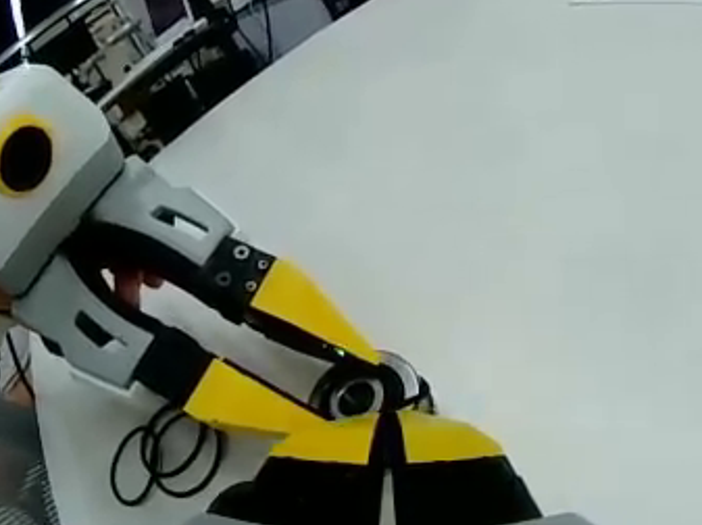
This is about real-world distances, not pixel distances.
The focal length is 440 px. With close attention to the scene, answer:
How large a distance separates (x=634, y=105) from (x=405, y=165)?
0.14 m

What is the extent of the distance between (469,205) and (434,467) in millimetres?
155

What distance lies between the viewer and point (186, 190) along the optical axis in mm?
167

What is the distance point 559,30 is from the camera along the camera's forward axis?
0.31 m

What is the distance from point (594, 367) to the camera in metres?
0.13

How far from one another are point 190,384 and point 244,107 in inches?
18.46

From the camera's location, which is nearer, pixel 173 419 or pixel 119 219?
pixel 119 219

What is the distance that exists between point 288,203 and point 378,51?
0.27 metres

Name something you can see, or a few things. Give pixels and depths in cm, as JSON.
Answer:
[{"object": "wheel", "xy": [365, 394], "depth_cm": 14.4}]

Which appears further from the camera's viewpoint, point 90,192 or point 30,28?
point 30,28

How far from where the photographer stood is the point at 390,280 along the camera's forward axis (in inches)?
7.97

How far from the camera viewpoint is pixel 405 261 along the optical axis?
0.676ft

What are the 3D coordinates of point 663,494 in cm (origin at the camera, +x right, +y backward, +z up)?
(8.6, -8.9, -7.0)

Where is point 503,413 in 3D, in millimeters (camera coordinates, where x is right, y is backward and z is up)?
(49, -135, -51)

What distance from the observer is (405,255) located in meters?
0.21

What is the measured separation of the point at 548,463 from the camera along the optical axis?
115mm

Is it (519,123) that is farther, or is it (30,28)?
(30,28)

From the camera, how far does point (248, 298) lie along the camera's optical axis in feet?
0.48
